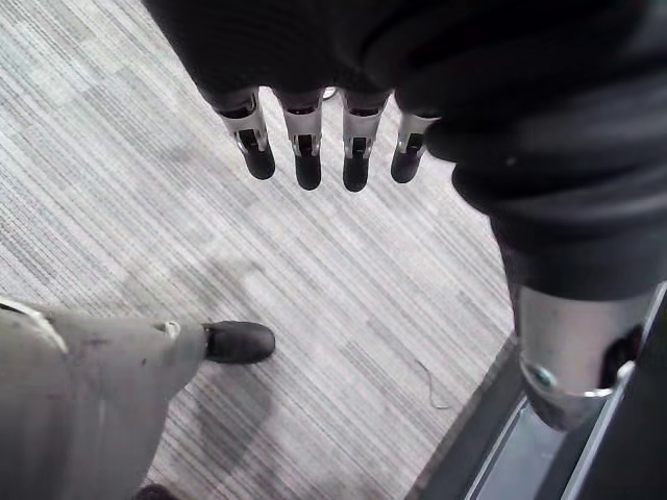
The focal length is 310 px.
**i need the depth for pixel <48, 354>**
0.163 meters

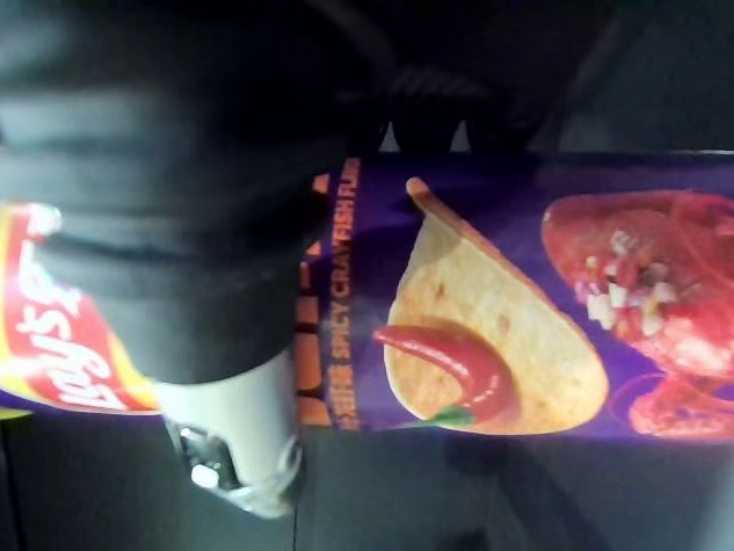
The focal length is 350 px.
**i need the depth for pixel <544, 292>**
0.072 meters

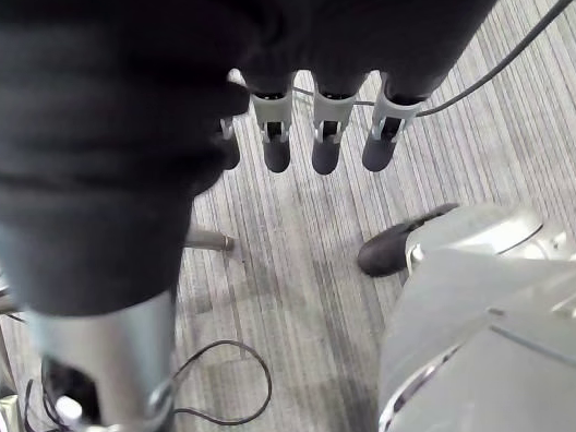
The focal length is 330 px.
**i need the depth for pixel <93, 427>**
0.108 meters

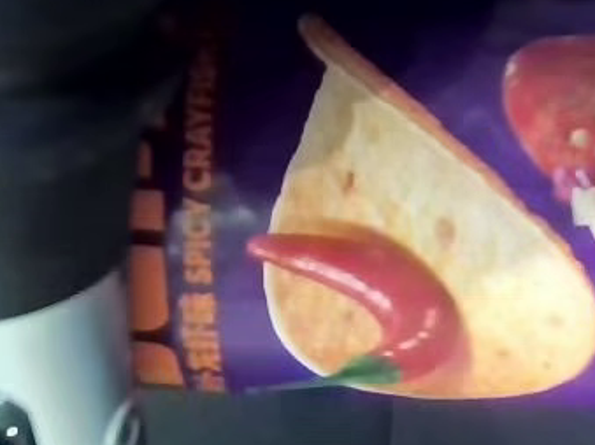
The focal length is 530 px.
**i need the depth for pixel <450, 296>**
0.080 meters

